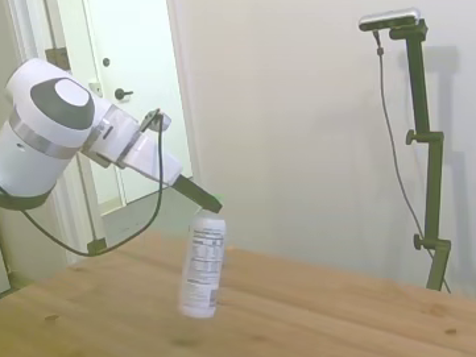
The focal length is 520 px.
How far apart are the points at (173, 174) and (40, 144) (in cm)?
17.5
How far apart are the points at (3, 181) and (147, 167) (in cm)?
18.0
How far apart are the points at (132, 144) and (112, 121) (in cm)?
5.7
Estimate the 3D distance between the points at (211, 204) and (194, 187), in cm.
4.1
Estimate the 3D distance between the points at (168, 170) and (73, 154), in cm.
12.5
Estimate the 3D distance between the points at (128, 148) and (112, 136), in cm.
2.7
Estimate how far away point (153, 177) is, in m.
0.699
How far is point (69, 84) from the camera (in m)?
0.678
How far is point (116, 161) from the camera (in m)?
0.700
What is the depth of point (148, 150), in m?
0.698
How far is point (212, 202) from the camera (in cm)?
80.5
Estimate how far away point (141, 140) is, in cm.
70.0
